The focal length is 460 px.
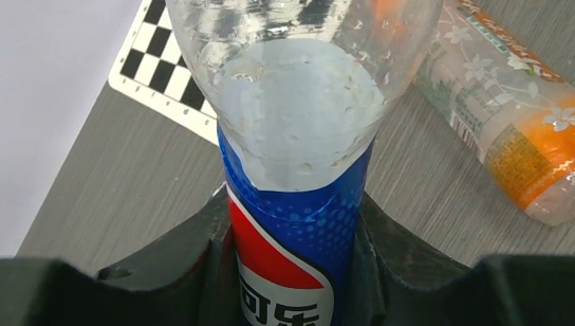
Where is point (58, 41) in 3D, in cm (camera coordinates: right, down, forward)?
(-29.2, -15.5, 57.8)

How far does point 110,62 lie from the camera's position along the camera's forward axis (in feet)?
2.072

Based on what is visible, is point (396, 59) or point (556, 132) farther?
point (556, 132)

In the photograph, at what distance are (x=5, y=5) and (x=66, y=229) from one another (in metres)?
0.277

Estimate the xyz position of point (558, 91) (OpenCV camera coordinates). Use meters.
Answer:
(0.134, -0.035, 0.219)

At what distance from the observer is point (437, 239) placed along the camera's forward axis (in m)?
0.297

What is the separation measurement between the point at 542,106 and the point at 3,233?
0.700 m

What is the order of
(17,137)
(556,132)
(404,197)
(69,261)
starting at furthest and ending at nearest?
(17,137)
(69,261)
(404,197)
(556,132)

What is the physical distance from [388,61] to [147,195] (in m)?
0.457

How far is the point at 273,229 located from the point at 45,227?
0.628 meters

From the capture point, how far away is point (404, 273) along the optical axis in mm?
73

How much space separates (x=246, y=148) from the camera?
0.268 feet

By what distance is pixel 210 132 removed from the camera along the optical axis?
45.5 centimetres

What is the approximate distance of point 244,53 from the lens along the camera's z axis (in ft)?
0.244

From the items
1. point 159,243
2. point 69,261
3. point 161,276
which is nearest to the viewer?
point 161,276

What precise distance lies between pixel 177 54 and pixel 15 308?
1.697ft

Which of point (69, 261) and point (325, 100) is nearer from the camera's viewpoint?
point (325, 100)

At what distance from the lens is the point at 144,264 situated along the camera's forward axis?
7.9 cm

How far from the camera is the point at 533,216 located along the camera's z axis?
0.728 feet

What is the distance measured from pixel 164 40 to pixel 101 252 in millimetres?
256

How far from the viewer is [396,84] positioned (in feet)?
0.260

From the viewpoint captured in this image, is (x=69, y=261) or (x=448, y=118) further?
(x=69, y=261)

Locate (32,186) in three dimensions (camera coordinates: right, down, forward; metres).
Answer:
(-0.359, 0.032, 0.653)
